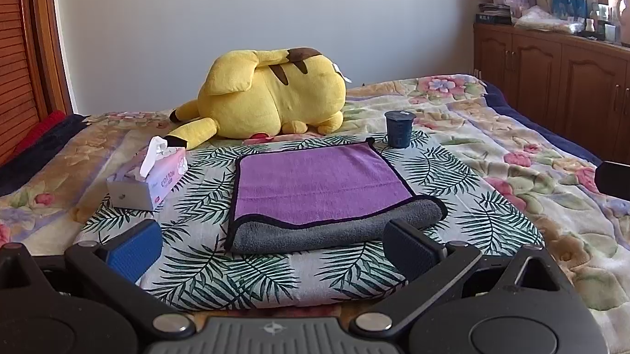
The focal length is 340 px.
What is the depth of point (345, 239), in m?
0.414
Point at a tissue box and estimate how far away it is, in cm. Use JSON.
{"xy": [129, 192], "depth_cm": 51.9}
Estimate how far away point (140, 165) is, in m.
0.523
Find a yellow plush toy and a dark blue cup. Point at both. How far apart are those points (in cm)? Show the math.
Yellow plush toy: pixel (270, 92), depth ≈ 84.8 cm
Dark blue cup: pixel (398, 120), depth ≈ 66.4 cm
Gap across the image ≈ 27.3 cm
Depth gap = 84.8 − 66.4 = 18.4 cm
Straight-line distance = √(gap across the image² + depth gap²) = √(27.3² + 18.4²) = 32.9 cm
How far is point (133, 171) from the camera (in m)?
0.525
